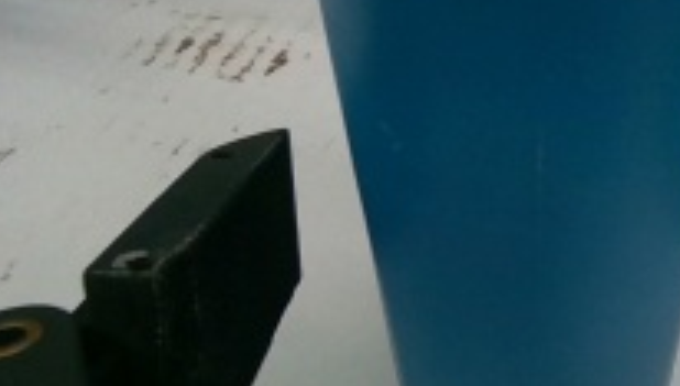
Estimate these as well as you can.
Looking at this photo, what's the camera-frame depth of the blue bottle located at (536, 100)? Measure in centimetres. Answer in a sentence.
In this image, the depth of the blue bottle located at (536, 100) is roughly 5.6 centimeters.
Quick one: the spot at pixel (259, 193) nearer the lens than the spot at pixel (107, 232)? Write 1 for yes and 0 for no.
1
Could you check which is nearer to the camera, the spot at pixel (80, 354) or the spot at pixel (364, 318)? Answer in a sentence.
Measured from the camera, the closer of the spot at pixel (80, 354) and the spot at pixel (364, 318) is the spot at pixel (80, 354).
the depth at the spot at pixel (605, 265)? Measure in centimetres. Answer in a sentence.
From where the picture was taken, the spot at pixel (605, 265) is about 6.9 centimeters away.
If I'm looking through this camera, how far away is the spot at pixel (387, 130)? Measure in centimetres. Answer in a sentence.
The camera's distance to the spot at pixel (387, 130) comes out to 6.6 centimeters.
